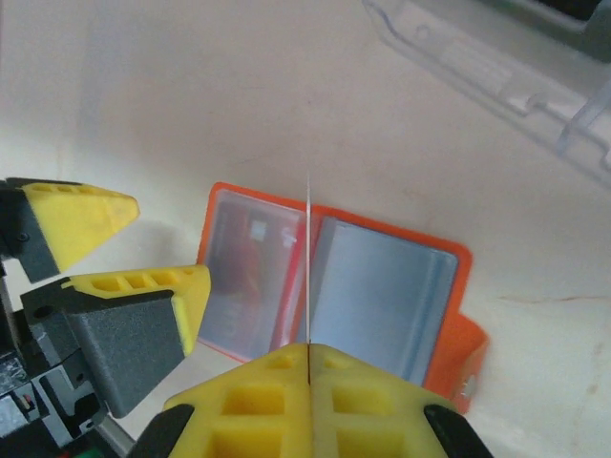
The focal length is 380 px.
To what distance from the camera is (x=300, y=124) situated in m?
0.215

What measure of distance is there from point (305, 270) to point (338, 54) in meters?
0.117

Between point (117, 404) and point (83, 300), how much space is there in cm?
4.7

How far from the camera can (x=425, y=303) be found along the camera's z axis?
0.172 meters

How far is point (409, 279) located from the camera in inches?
6.91

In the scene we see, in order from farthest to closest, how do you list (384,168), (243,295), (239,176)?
1. (239,176)
2. (243,295)
3. (384,168)

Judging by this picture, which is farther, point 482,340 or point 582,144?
point 482,340

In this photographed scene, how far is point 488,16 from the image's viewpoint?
0.157 m

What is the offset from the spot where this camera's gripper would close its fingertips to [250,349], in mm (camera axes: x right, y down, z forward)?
(-32, 36, 122)

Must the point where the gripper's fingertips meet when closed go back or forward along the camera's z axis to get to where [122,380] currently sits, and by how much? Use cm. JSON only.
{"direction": "forward", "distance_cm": 5.1}

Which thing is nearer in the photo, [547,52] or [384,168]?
[547,52]

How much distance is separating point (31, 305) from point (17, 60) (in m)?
0.470

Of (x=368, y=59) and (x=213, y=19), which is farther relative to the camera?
(x=213, y=19)

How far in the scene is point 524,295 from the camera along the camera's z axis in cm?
15.2

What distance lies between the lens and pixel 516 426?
15.5 centimetres

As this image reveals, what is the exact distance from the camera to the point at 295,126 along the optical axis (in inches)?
8.52

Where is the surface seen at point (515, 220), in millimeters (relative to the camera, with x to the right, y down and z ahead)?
(87, -3, 154)

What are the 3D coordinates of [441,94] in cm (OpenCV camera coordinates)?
(6.3, -6.1, 16.9)

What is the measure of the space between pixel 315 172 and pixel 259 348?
105mm

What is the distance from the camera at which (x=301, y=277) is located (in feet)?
0.662

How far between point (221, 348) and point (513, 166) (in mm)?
180

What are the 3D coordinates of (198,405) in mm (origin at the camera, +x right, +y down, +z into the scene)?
(-18, 30, 64)

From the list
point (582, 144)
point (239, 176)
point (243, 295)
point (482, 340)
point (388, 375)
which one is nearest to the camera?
point (388, 375)

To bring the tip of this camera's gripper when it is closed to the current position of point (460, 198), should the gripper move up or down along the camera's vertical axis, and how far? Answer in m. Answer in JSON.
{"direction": "up", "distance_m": 0.047}

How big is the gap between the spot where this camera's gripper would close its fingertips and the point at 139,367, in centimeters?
8.9

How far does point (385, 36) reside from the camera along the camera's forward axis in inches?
7.25

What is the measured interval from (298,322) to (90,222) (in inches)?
5.74
